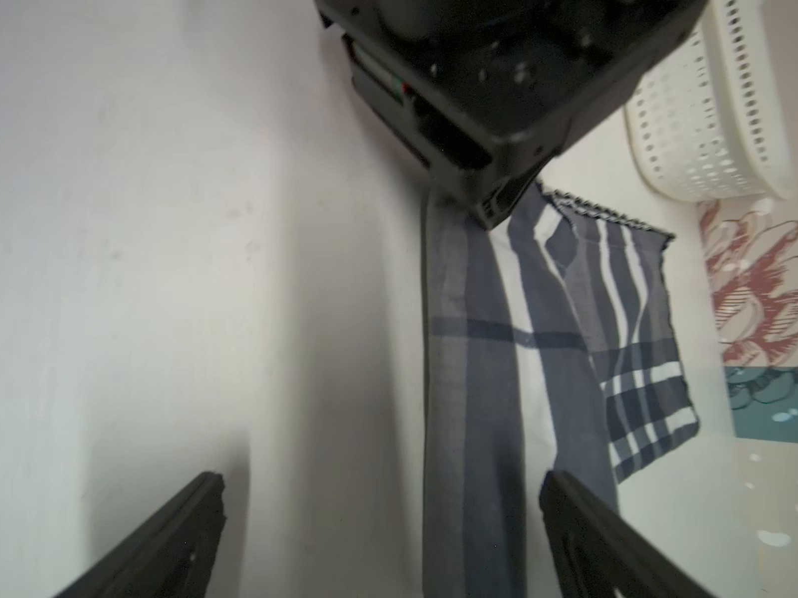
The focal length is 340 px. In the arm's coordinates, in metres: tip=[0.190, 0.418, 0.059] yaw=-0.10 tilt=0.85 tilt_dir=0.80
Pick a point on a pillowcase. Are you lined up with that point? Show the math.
Pillowcase: pixel (476, 413)
Spot straight below the gripper: (313, 449)
Error right in the image ≈ 0.055 m
Error up in the image ≈ 0.013 m
Image right, in the arm's axes = (cos(yaw), sin(yaw)) = (cos(-0.10), sin(-0.10)) = (0.995, -0.100)
Image up, in the arm's axes = (-sin(yaw), cos(yaw)) = (0.100, 0.995)
Move = error right × image right + error up × image up = 0.055 × (0.995, -0.100) + 0.013 × (0.100, 0.995) = (0.056, 0.007) m
Goal = tip + move = (0.190, 0.418) + (0.056, 0.007) = (0.246, 0.425) m
Distance to move = √(0.056² + 0.007²) = 0.056 m
Lined up (within 0.02 m)? 0.056 ≥ 0.02, so no
